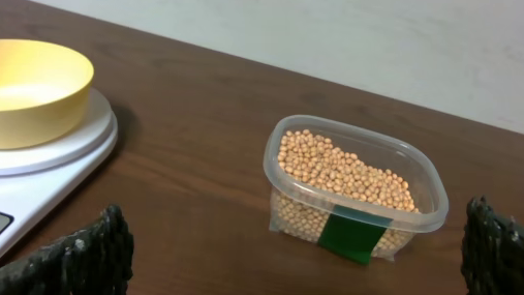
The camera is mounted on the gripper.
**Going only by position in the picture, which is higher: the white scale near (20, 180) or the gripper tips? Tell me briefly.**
The white scale near (20, 180) is higher in the picture.

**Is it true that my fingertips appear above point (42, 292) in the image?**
Yes.

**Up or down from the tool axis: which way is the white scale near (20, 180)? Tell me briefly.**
It's down in the gripper's frame.

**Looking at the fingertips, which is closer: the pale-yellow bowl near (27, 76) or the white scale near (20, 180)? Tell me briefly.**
Go with the white scale.

